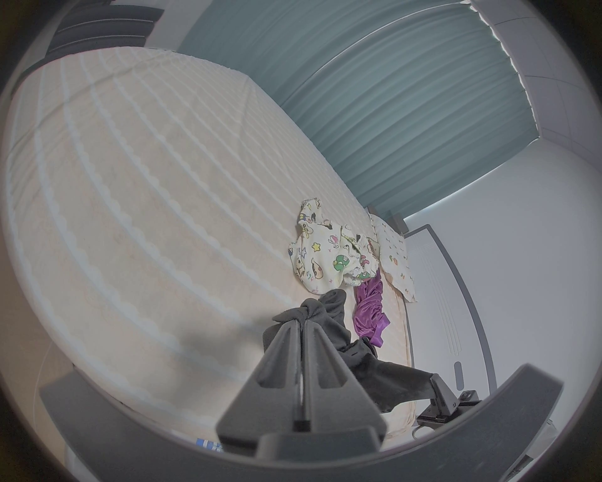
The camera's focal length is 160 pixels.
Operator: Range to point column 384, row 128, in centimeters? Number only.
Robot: 118.0
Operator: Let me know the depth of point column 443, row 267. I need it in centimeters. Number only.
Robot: 92.3
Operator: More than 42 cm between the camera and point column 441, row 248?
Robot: yes
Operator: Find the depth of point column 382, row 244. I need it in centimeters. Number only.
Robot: 101.8
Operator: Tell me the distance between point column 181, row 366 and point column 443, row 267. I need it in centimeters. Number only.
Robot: 141.0
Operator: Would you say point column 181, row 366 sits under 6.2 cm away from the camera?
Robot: no
